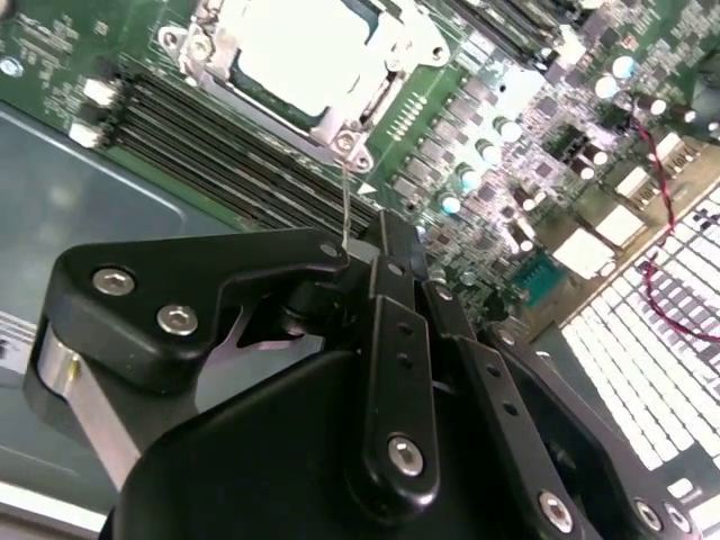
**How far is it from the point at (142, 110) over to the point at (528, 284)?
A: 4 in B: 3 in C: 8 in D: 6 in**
C

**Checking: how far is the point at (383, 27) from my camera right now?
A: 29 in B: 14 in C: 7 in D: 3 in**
C

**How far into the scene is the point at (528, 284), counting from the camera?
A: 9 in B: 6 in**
A

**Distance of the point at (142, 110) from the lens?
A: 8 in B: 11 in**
A

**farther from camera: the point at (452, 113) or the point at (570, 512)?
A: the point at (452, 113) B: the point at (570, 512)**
A

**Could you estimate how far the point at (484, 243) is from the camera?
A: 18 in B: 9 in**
B

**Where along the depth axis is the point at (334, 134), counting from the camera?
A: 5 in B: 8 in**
B

